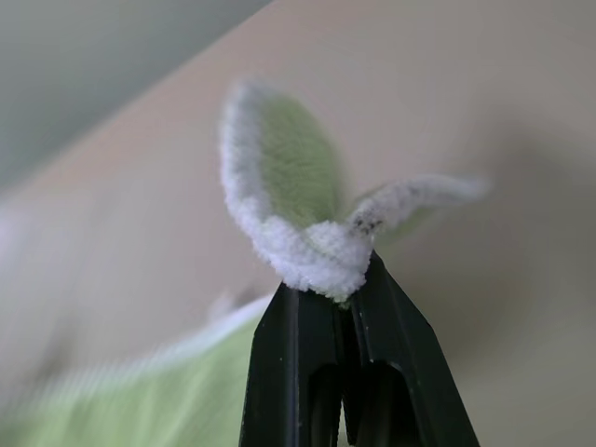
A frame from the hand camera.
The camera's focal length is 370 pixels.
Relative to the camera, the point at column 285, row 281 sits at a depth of 70 mm.
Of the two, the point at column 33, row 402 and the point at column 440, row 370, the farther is the point at column 33, row 402.
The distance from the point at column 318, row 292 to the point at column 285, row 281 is 7 mm.
